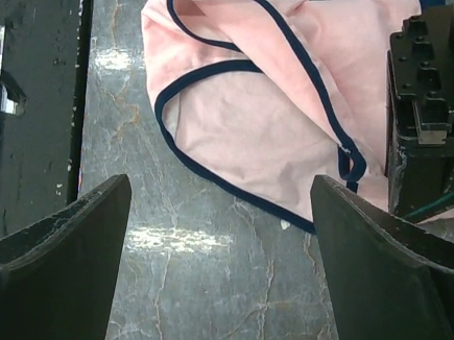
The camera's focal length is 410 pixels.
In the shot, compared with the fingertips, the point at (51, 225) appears lower.
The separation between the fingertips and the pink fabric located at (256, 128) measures 13.9 cm.
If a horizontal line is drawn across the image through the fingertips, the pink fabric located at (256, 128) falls above it.
